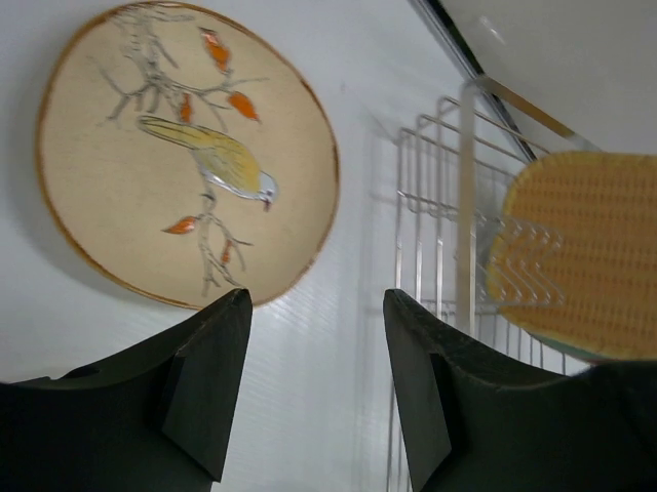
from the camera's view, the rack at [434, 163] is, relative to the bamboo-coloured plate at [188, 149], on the right.
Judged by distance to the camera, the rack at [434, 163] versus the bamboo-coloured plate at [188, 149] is farther.
